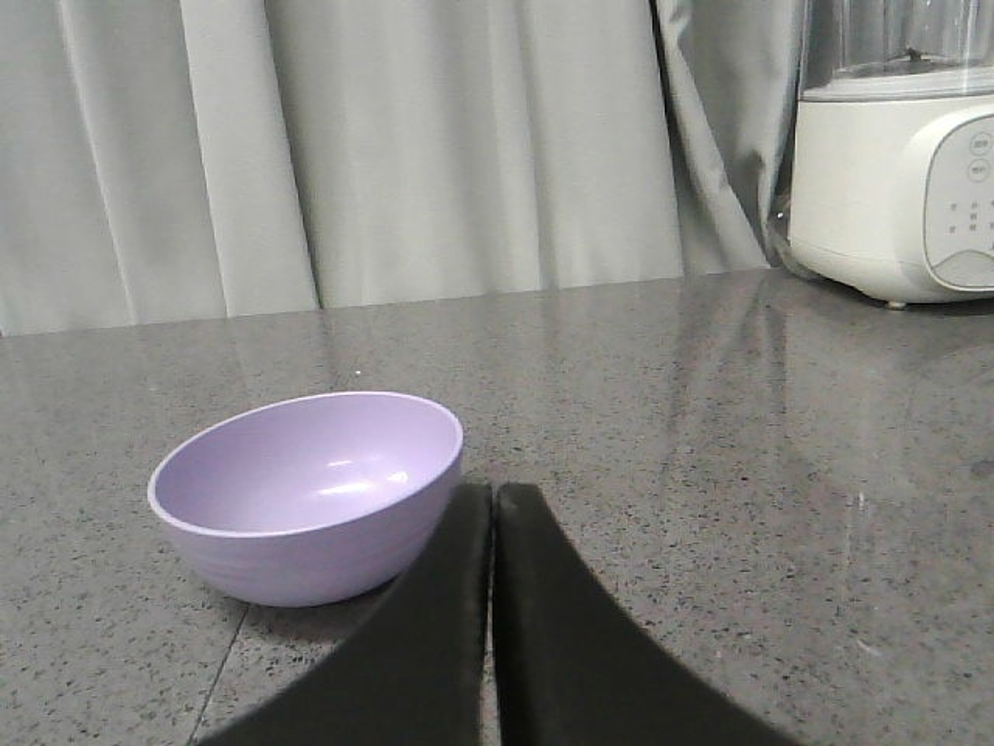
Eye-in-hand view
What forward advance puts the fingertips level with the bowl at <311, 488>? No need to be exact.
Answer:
around 9 in
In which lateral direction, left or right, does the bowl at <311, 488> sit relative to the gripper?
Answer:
left
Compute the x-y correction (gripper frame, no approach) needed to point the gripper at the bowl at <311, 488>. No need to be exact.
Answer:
3 in to the left, 5 in down
